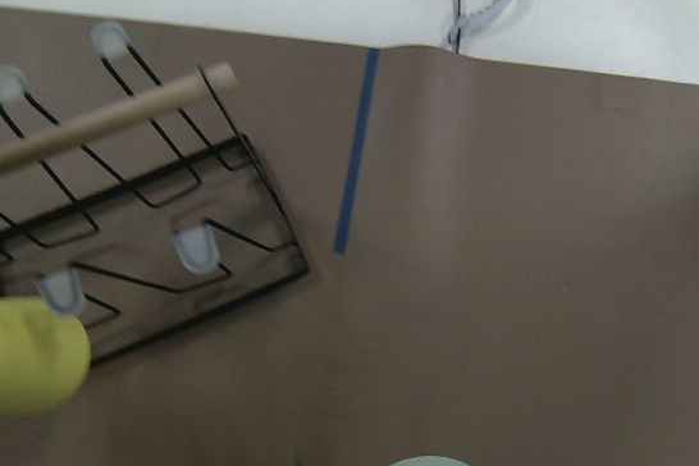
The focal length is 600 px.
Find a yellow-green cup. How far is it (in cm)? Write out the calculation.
Pixel: (44, 346)
Edges: (45, 304), (45, 410)
Size in pixels = 410 - 304 = 106 px
Actual size ≈ 6.2 cm
Distance = focal length * actual size / size in pixels = 600 * 6.2 / 106 = 35.1 cm
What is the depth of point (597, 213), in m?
0.495
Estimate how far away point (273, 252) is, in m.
0.487
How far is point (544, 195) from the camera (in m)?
0.499
